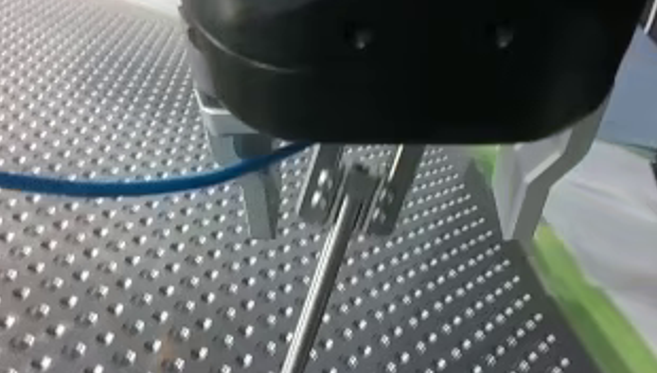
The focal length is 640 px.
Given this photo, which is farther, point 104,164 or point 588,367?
point 104,164

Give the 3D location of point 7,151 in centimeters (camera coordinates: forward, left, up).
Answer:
(39.5, 19.4, 2.1)

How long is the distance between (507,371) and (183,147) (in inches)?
10.67

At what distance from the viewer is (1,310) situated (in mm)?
276

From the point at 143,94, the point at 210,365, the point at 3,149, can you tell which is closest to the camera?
the point at 210,365

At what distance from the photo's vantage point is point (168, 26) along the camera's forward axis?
742 millimetres

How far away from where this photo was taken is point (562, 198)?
0.62 meters

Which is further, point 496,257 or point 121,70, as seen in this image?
point 121,70

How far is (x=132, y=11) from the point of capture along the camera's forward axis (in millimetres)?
755

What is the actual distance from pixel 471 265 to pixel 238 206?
160 mm

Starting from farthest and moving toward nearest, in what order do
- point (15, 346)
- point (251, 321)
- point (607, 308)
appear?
point (607, 308)
point (251, 321)
point (15, 346)

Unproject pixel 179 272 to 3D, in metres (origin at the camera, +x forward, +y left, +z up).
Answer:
(0.333, 0.077, -0.044)

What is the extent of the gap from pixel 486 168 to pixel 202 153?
11.27 inches

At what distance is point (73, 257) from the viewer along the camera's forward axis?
32.1 centimetres

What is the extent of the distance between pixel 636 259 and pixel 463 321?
0.828ft

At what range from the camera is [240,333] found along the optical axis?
0.31m

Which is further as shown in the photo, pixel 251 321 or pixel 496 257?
pixel 496 257

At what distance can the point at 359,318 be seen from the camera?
1.118 ft

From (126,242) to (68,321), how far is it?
2.72 inches

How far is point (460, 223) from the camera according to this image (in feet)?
1.59

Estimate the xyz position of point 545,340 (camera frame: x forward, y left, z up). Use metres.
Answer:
(0.373, -0.127, -0.090)

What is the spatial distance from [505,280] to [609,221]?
241 mm

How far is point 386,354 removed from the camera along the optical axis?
320 millimetres
